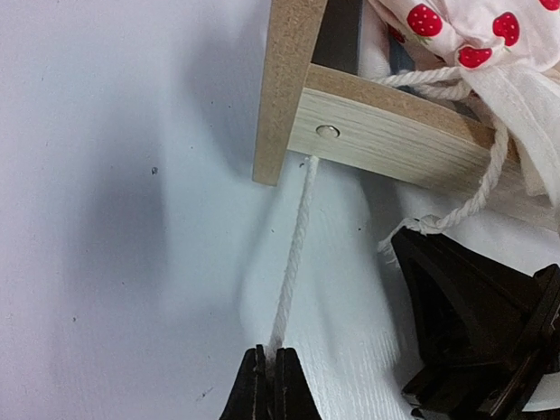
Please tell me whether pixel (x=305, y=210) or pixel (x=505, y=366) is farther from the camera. pixel (x=305, y=210)
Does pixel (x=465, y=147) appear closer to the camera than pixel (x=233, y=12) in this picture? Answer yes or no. yes
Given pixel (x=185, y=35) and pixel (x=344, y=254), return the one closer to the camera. pixel (x=344, y=254)
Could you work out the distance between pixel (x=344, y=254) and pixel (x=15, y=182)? 0.200 m
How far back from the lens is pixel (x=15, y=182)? 0.136 m
